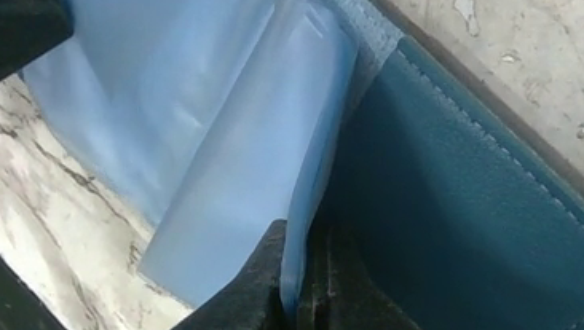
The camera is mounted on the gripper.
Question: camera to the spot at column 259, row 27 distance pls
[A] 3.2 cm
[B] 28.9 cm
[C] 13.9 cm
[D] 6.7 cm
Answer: C

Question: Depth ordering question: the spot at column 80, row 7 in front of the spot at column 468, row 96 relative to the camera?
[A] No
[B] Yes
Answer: A

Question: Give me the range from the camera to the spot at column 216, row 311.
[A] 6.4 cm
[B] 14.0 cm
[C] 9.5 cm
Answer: C

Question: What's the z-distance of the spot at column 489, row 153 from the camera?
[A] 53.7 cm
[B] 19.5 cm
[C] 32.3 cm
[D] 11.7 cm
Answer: D

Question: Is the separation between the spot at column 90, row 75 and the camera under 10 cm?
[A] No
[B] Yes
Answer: A

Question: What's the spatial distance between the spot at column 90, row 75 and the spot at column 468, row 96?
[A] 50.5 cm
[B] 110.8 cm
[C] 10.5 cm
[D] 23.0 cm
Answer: C

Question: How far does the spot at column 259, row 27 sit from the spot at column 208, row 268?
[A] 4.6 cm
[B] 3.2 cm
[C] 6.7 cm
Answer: C

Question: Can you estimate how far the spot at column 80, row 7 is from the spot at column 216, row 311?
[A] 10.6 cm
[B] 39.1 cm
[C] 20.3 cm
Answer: A

